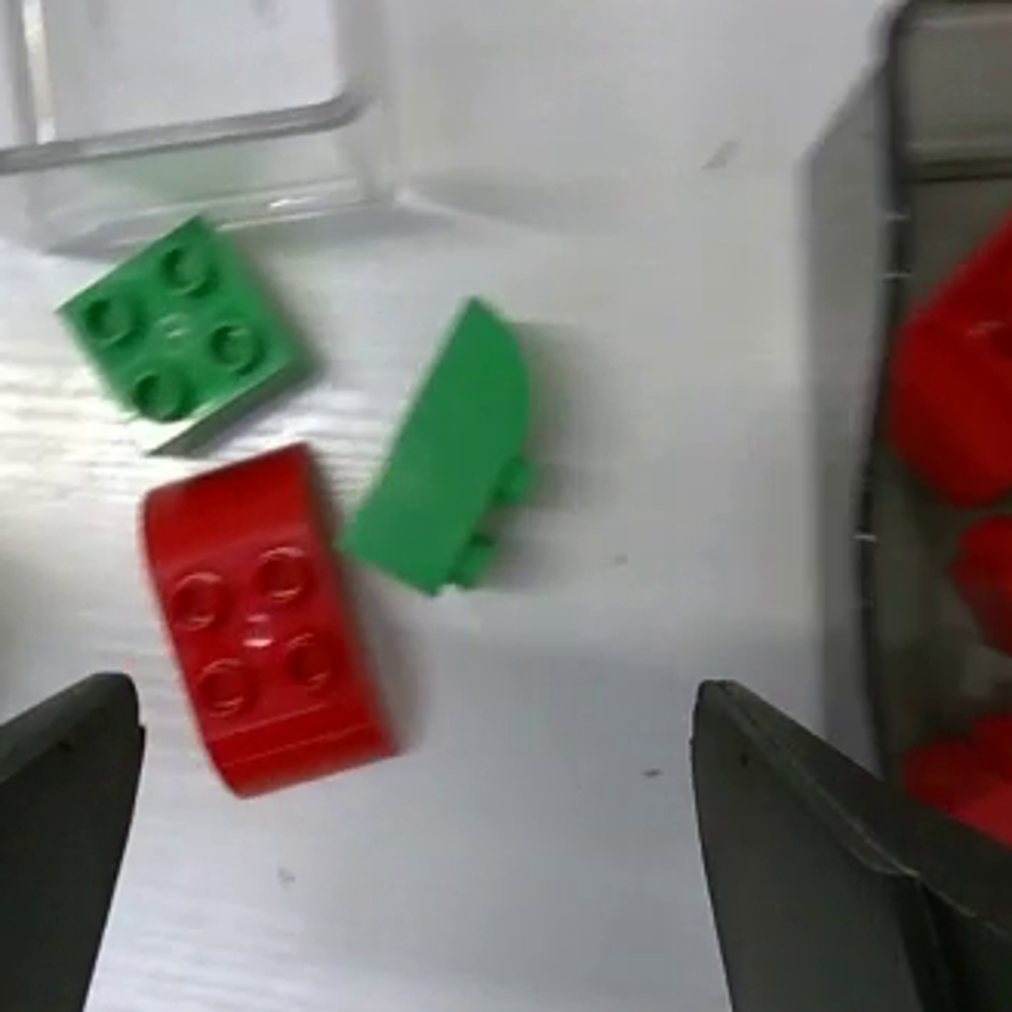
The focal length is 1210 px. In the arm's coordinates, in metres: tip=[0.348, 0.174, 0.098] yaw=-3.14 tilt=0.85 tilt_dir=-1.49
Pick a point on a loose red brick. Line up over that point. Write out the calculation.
Loose red brick: pixel (262, 613)
Going straight down, the gripper lands at: (469, 638)
Error right in the picture ≈ -0.035 m
Error up in the picture ≈ 0.006 m
Picture right, in the arm's axes = (cos(yaw), sin(yaw)) = (cos(-3.14), sin(-3.14)) = (-1.000, -0.002)
Picture up, in the arm's axes = (-sin(yaw), cos(yaw)) = (0.002, -1.000)
Move = error right · picture right + error up · picture up = -0.035 · (-1.000, -0.002) + 0.006 · (0.002, -1.000) = (0.035, -0.006) m
New position = tip + move = (0.348, 0.174) + (0.035, -0.006) = (0.383, 0.168) m
Distance to move = √(0.035² + (-0.006)²) = 0.036 m
Lined up already (within 0.02 m)? 0.036 ≥ 0.02, so no
